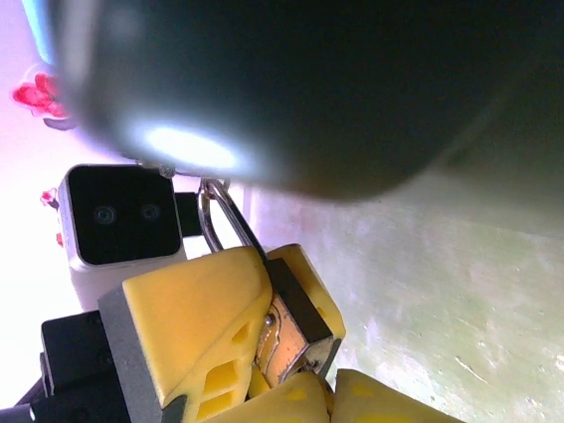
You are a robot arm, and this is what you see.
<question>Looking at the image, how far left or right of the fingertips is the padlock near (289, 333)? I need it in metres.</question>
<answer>0.009 metres to the left to line up with the padlock near (289, 333).</answer>
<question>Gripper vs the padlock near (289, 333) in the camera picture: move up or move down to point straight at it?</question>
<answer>Looks like up.</answer>
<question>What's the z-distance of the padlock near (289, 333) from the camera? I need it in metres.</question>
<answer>That's 0.090 metres.</answer>
